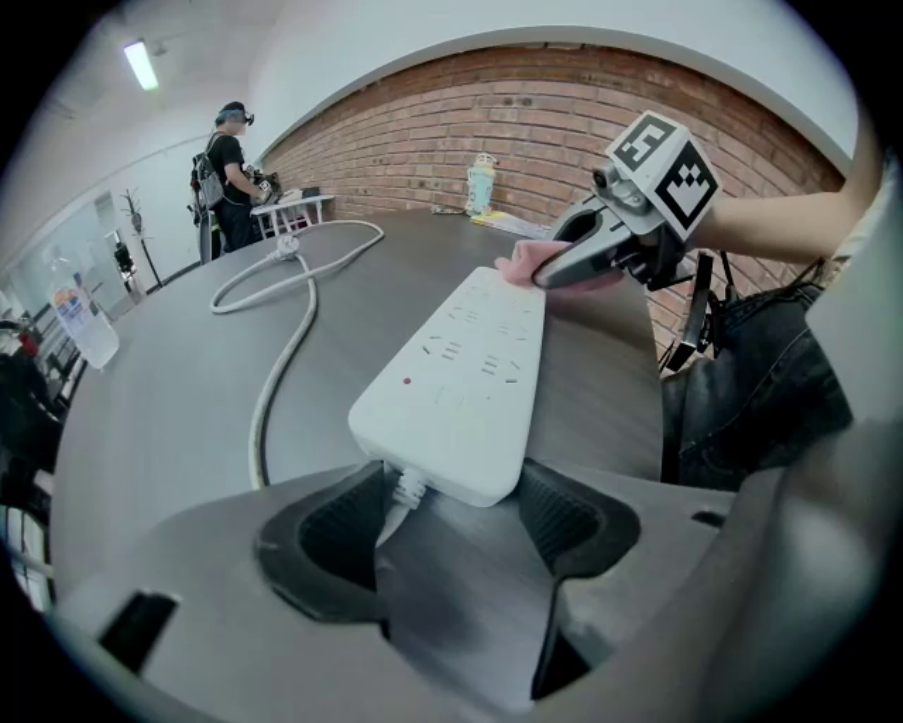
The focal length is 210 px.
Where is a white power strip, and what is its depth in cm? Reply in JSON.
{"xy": [460, 373], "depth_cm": 11.9}
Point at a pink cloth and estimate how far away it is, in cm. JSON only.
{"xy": [524, 257], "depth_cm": 18.9}
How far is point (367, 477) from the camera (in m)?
0.07
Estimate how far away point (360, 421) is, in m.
0.09
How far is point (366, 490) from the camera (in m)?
0.07
